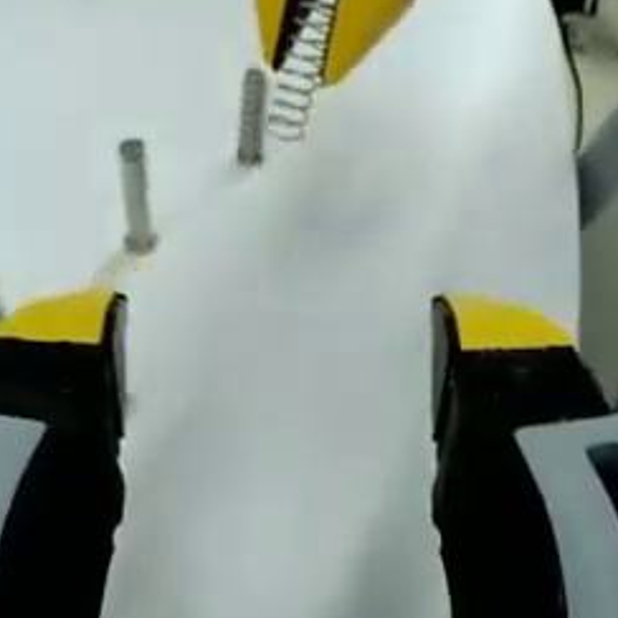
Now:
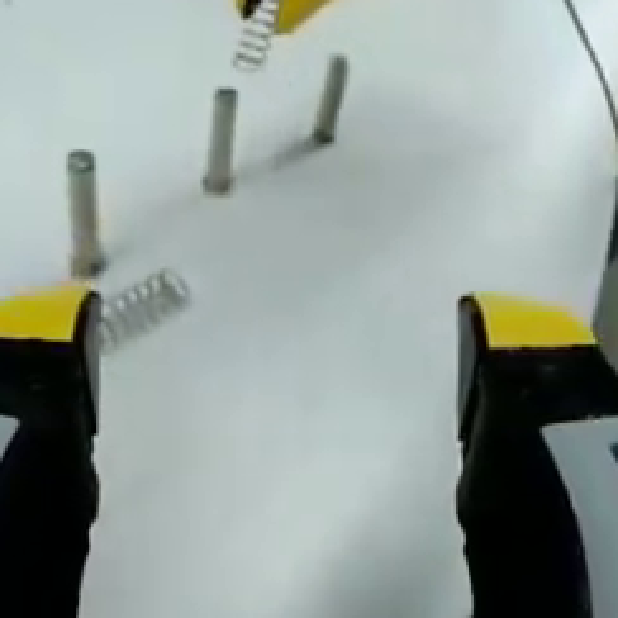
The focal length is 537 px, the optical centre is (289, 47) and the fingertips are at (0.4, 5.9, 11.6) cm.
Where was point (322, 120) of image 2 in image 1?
[246, 140]
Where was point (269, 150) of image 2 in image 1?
[196, 185]
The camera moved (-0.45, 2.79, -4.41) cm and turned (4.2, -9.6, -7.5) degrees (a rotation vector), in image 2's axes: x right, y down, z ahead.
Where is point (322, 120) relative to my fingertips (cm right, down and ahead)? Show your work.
In image 1: (246, 140)
Lens distortion: small
Without the rotation = (246, 140) rotated by (-4.2, 9.6, 7.5) degrees = (321, 180)
Parallax in y = 180 - 120 = 60 px
Pixels from centre = 180 - 47 = 133 px
Depth = (focal length * move down - pixels from centre * move ahead) / parallax = (537 * 2.79 - 133 * (-4.41)) / 60 = (1498.23 - (-586.53)) / 60 = 2084.76 / 60 = 34.7 cm
Right of the camera = (x - centre x) * depth / focal length = (322 - 289) * 34.7 / 537 = 2.1 cm
Down from the camera = (y - centre y) * depth / focal length = (120 - 47) * 34.7 / 537 = 4.7 cm
From the fingertips = (right, down, depth) - fingertips = (2.1, 4.7, 34.7) - (0.4, 5.9, 11.6) = (1.7, -1.2, 23.1) cm
Between the fingers? no
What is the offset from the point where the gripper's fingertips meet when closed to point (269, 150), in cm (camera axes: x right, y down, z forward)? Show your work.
In image 1: (196, 185)
Lens distortion: small
Without the rotation = (196, 185) rotated by (-4.2, 9.6, 7.5) degrees = (266, 217)
Parallax in y = 217 - 150 = 67 px
Pixels from centre = 217 - 47 = 170 px
Depth = (focal length * move down - pixels from centre * move ahead) / parallax = (537 * 2.79 - 170 * (-4.41)) / 67 = (1498.23 - (-749.7)) / 67 = 2247.93 / 67 = 33.6 cm
Right of the camera = (x - centre x) * depth / focal length = (269 - 289) * 33.6 / 537 = -1.3 cm
Down from the camera = (y - centre y) * depth / focal length = (150 - 47) * 33.6 / 537 = 6.4 cm
From the fingertips = (right, down, depth) - fingertips = (-1.3, 6.4, 33.6) - (0.4, 5.9, 11.6) = (-1.7, 0.5, 22.0) cm
Between the fingers? no
